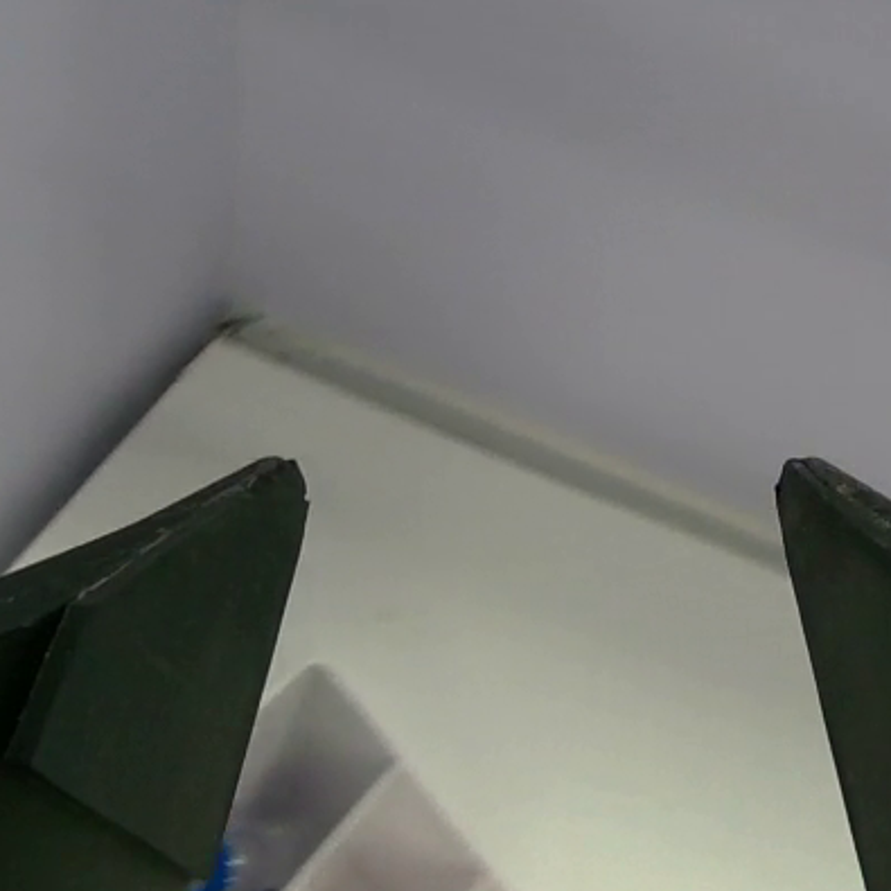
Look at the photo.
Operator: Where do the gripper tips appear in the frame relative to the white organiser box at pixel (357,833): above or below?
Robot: above
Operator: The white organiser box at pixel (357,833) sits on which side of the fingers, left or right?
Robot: left
